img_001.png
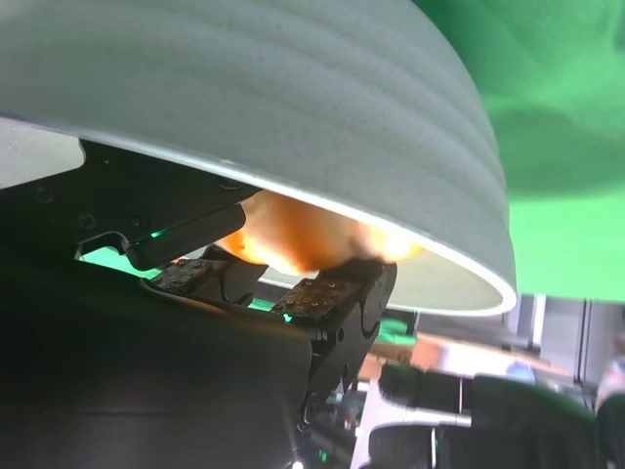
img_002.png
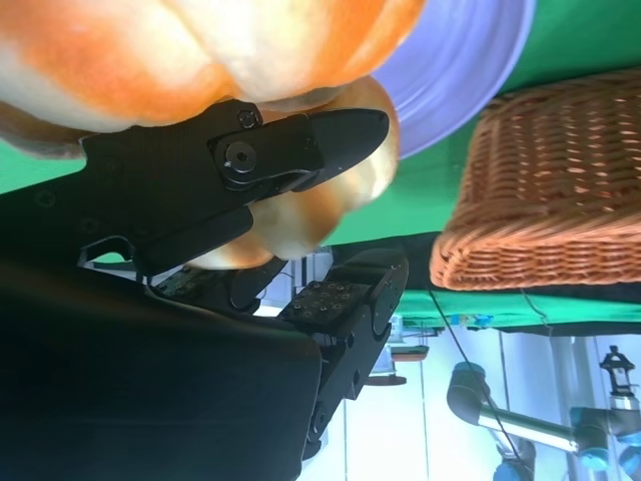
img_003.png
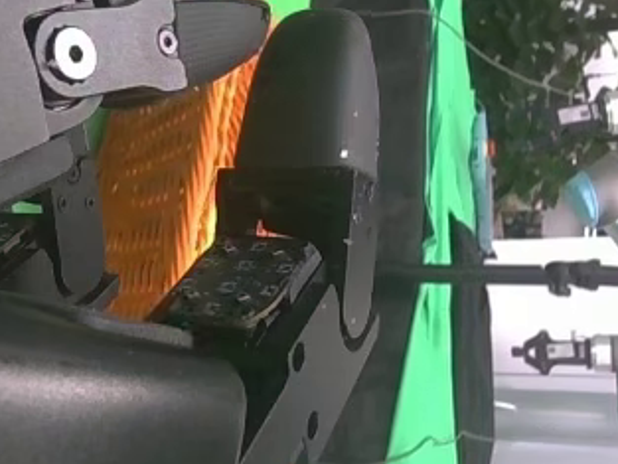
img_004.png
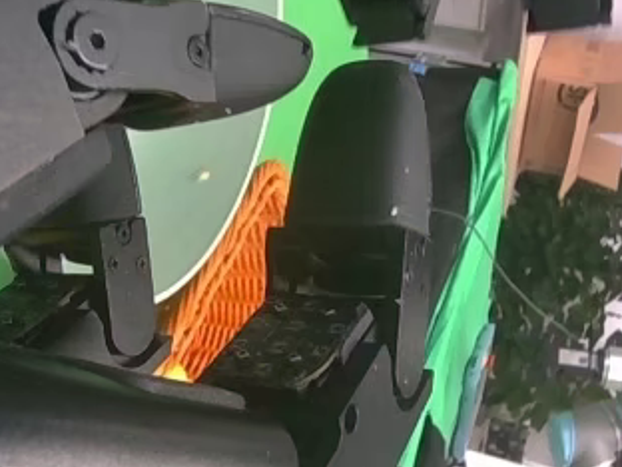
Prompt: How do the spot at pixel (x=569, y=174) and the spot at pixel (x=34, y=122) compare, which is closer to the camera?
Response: spot at pixel (x=34, y=122)

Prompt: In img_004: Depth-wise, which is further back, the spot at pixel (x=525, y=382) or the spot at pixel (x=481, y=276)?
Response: spot at pixel (x=525, y=382)

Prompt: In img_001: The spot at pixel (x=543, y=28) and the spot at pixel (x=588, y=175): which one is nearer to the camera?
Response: spot at pixel (x=543, y=28)

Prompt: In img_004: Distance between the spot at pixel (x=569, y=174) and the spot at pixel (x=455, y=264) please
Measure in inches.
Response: 57.1

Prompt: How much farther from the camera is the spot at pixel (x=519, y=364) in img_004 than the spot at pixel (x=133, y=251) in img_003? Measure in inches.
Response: 144.8

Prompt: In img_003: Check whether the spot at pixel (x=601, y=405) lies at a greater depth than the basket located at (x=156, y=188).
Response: Yes

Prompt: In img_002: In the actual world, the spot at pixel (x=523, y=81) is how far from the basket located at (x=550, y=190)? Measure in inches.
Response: 2.6

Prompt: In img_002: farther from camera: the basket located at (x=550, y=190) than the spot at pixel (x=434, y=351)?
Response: No

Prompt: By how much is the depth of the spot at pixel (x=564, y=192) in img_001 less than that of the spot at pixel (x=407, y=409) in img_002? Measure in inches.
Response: 63.1

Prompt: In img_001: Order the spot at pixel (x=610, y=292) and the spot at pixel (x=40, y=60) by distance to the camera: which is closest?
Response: spot at pixel (x=40, y=60)

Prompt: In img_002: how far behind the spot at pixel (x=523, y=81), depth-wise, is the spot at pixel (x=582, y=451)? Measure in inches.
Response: 36.4

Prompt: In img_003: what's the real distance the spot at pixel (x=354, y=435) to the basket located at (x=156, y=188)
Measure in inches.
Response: 24.0

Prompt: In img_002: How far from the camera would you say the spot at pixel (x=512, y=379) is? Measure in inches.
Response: 66.6

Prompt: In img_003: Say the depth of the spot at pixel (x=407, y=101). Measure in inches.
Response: 43.4

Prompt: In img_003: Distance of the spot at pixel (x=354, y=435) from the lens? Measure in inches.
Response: 35.4

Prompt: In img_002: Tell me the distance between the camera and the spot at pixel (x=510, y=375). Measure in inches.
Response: 66.8

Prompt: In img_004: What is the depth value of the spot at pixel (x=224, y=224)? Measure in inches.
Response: 15.0

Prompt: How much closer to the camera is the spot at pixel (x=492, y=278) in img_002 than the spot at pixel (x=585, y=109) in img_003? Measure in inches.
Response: 38.7

